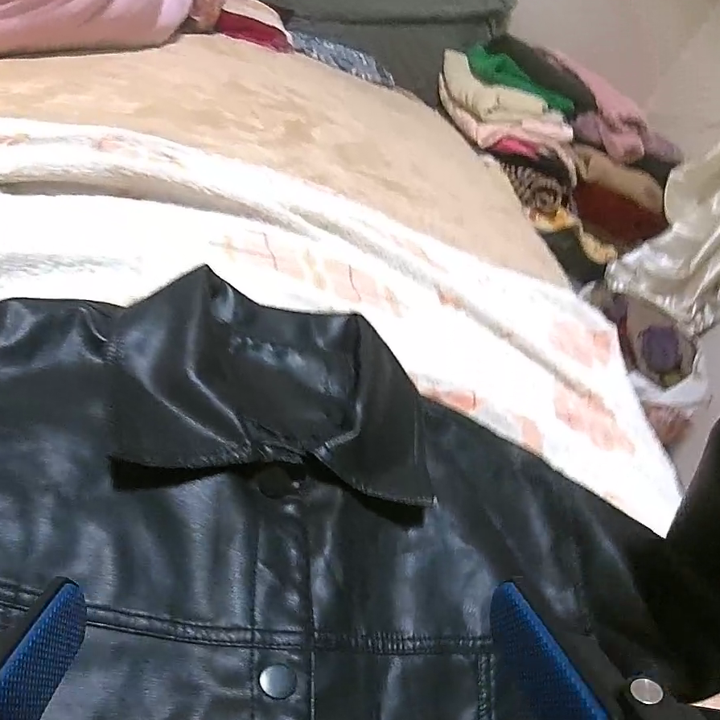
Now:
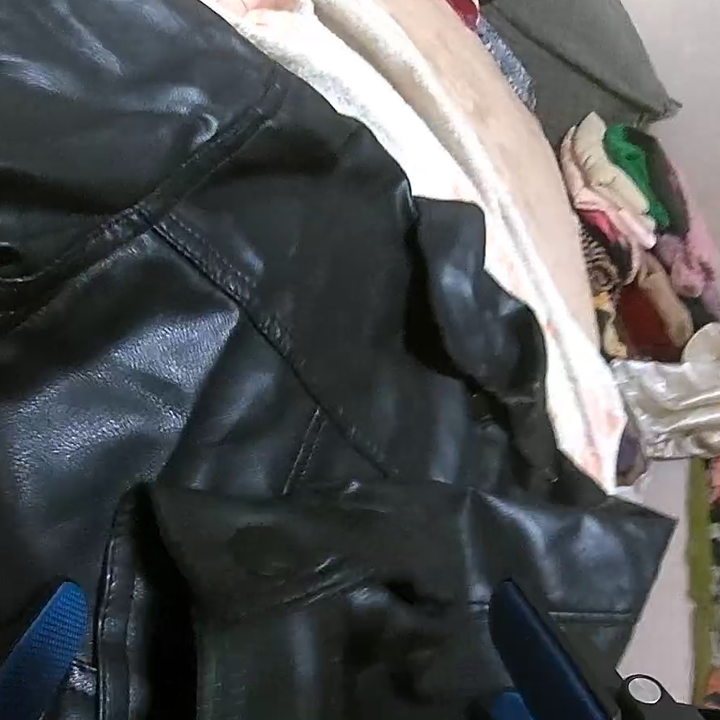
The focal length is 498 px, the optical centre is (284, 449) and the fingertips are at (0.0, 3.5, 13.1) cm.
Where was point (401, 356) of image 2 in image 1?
[114, 499]
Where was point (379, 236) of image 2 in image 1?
[53, 397]
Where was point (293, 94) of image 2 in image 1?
out of view
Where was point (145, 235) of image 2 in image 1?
out of view
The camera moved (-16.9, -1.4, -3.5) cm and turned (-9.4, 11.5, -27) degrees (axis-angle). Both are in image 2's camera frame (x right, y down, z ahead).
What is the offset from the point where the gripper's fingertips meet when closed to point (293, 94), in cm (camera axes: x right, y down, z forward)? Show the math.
Same point in image 1: out of view, so can't triangulate
Estimated depth: about 16.3 cm
Right of the camera: about 0.4 cm
Down from the camera: about -14.3 cm
From the fingertips = (right, down, depth) - fingertips = (0.4, -14.3, 16.3) - (0.0, 3.5, 13.1) = (0.4, -17.8, 3.2) cm
Would closing now pinch that exact spot? no
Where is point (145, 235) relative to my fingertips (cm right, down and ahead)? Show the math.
Same point in image 1: out of view, so can't triangulate
Estimated depth: about 12.0 cm
Right of the camera: about -3.7 cm
Down from the camera: about -5.7 cm
From the fingertips = (right, down, depth) - fingertips = (-3.7, -5.7, 12.0) - (0.0, 3.5, 13.1) = (-3.7, -9.2, -1.1) cm
Would closing now pinch that exact spot? no
